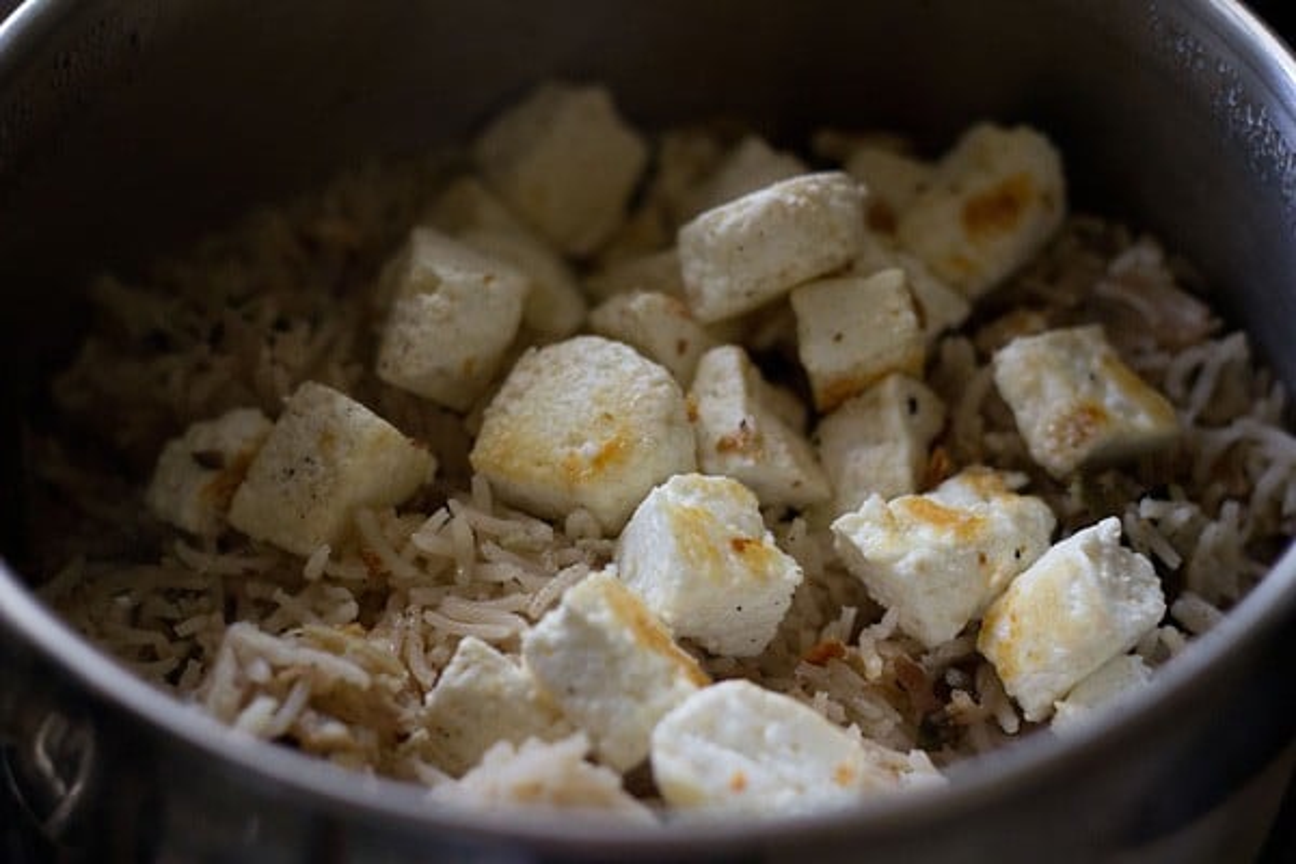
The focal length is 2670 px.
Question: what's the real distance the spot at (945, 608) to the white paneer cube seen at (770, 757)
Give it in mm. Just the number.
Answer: 50

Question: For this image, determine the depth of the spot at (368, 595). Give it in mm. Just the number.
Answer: 361

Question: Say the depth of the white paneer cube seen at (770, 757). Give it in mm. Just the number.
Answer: 313

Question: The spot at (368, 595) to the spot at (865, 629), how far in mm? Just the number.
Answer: 67

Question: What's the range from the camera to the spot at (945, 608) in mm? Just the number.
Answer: 353

